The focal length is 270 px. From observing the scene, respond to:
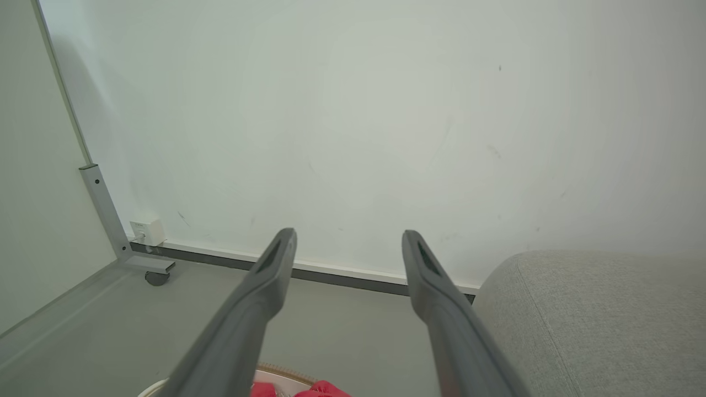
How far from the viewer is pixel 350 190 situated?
696mm

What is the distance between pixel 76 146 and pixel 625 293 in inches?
45.96

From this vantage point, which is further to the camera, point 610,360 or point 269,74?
point 269,74

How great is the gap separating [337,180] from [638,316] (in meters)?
0.580

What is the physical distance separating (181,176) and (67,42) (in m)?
0.479

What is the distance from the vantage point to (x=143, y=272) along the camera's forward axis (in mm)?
902

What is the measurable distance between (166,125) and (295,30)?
461 millimetres

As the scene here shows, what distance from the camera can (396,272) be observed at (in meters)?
0.771

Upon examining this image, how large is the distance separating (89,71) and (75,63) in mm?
54

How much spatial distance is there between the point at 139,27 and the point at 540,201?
104.2cm

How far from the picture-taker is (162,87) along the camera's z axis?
0.700 metres

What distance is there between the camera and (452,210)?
2.139 feet

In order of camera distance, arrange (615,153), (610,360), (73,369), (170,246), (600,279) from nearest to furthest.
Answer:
(610,360), (600,279), (615,153), (73,369), (170,246)

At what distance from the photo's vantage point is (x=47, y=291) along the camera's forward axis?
0.654 metres

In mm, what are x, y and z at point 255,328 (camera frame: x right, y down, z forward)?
(-26, 31, 74)

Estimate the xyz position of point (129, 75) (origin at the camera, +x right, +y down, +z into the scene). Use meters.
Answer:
(-0.598, -0.386, 0.710)

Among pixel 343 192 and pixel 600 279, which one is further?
pixel 343 192

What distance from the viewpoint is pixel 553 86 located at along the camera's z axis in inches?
19.43

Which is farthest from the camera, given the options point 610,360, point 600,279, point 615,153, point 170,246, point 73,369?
point 170,246

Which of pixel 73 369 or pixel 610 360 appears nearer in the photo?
pixel 610 360

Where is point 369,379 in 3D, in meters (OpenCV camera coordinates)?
(0.040, 0.349, 0.580)

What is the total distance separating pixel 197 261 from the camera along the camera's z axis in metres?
0.950

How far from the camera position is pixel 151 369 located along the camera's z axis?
0.602m
